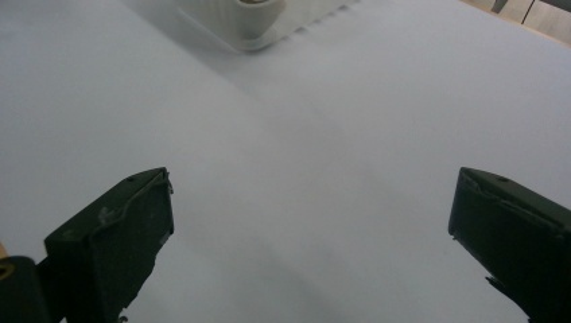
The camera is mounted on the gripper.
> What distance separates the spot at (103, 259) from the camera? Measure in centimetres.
6.0 centimetres
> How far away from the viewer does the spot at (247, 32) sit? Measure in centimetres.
24.9 centimetres
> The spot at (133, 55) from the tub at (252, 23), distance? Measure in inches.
4.4 inches
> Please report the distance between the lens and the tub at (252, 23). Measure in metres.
0.241 metres
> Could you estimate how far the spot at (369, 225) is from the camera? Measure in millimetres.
188 millimetres
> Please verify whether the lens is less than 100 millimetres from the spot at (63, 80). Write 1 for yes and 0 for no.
0
